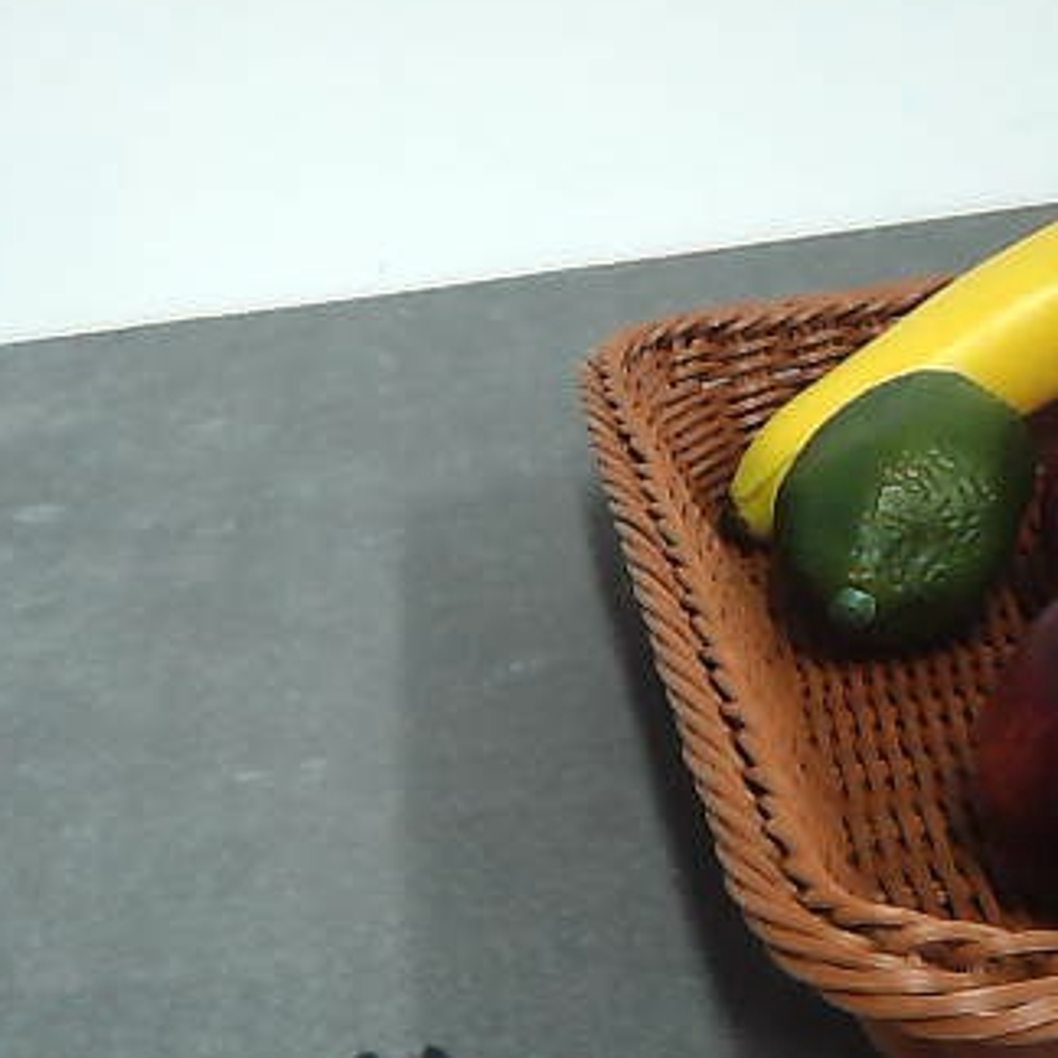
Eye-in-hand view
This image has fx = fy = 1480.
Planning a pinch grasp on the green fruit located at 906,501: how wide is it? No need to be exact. ~52 mm
